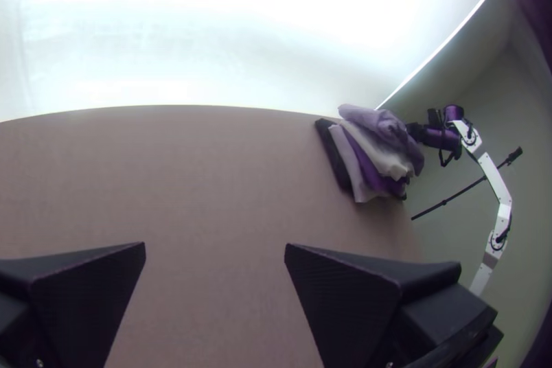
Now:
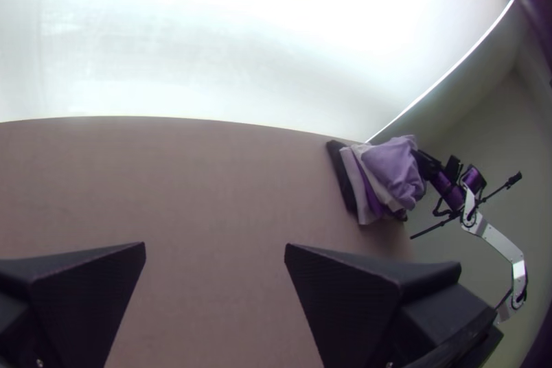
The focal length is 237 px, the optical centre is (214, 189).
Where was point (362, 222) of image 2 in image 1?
[358, 199]
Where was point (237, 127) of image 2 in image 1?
[223, 110]
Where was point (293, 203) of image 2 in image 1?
[283, 183]
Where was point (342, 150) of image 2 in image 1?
[331, 127]
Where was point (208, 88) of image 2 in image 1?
[194, 76]
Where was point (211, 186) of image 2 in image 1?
[196, 169]
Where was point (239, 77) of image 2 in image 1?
[224, 62]
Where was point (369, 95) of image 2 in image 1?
[360, 74]
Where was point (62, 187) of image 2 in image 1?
[52, 179]
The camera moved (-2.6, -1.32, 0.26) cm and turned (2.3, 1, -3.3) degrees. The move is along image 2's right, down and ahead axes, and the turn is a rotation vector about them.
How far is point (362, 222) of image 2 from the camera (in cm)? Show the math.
Same point in image 1: (358, 199)
Lens distortion: too large to triangulate
Depth by eye ~ 44.2 cm
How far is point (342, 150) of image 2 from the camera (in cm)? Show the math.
Same point in image 1: (331, 127)
Lens distortion: too large to triangulate
Depth by eye ~ 48.2 cm
